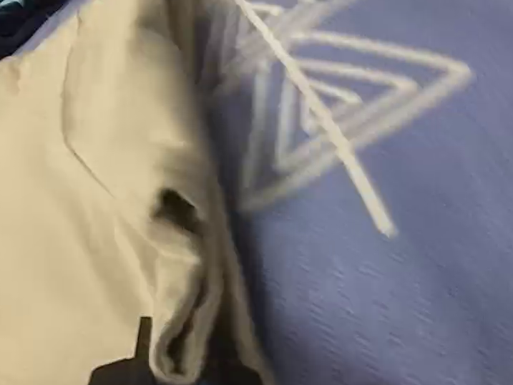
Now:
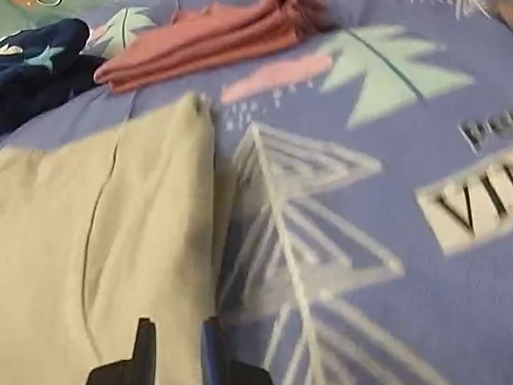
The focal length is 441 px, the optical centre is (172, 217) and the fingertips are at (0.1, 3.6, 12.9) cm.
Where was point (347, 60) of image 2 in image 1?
out of view
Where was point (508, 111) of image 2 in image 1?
out of view
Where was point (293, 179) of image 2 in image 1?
out of view
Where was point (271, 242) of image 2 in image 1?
[236, 17]
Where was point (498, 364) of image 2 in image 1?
[509, 32]
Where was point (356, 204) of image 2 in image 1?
out of view
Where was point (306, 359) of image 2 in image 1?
[298, 95]
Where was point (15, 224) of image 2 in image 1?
[7, 118]
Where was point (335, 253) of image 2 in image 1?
out of view
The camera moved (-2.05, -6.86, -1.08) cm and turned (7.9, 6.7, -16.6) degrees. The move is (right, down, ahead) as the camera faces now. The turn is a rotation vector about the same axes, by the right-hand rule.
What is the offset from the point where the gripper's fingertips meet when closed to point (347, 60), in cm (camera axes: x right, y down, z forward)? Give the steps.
In image 1: out of view, so can't triangulate
Estimated depth ~ 28.5 cm
Right of the camera ~ 12.6 cm
Down from the camera ~ -11.3 cm
From the fingertips = (right, down, depth) - fingertips = (12.6, -11.3, 28.5) - (0.1, 3.6, 12.9) = (12.5, -14.9, 15.6) cm
Between the fingers? no
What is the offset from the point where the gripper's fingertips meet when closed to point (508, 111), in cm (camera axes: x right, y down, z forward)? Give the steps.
In image 1: out of view, so can't triangulate
Estimated depth ~ 18.0 cm
Right of the camera ~ 18.0 cm
Down from the camera ~ -5.7 cm
From the fingertips = (right, down, depth) - fingertips = (18.0, -5.7, 18.0) - (0.1, 3.6, 12.9) = (17.9, -9.3, 5.1) cm
Between the fingers? no
